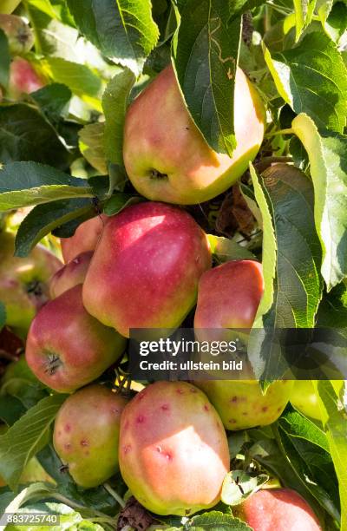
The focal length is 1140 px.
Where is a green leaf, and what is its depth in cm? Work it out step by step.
Pixel: (288, 265)
Endpoints: (276, 377), (291, 166)
Size in the image = sqrt((291 - 276)**2 + (377 - 166)**2) = 212 px
Physical size ~ 10.8 cm
Distance from the camera = focal length * physical size / size in the image = 1140 * 10.8 / 212 = 58.1 cm
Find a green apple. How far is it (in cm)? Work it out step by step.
Pixel: (184, 146)
Endpoints: (123, 156), (264, 127)
Size in the image = sqrt((264 - 123)**2 + (156 - 127)**2) = 144 px
Physical size ~ 7.5 cm
Distance from the camera = focal length * physical size / size in the image = 1140 * 7.5 / 144 = 59.4 cm
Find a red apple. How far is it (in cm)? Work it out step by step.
Pixel: (146, 268)
Endpoints: (108, 325), (186, 213)
Size in the image = sqrt((186 - 108)**2 + (325 - 213)**2) = 136 px
Physical size ~ 7.2 cm
Distance from the camera = focal length * physical size / size in the image = 1140 * 7.2 / 136 = 60.4 cm
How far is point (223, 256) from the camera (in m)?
0.623
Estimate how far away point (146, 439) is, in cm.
58.2
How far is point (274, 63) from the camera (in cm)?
61.1
